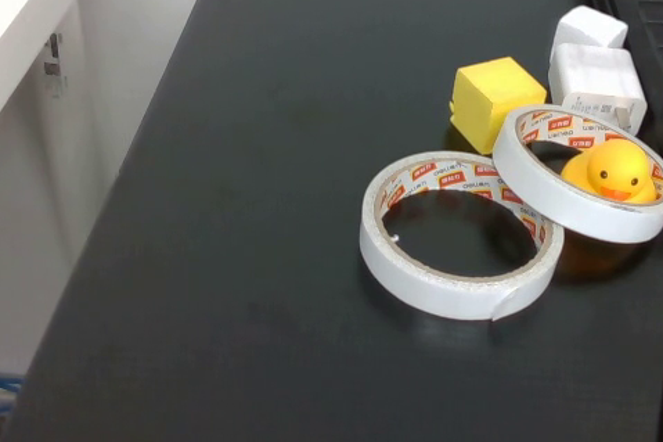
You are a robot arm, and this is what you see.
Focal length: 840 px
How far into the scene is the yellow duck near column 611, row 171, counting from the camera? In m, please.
roughly 0.395 m
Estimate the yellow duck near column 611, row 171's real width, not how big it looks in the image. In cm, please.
roughly 4.0 cm
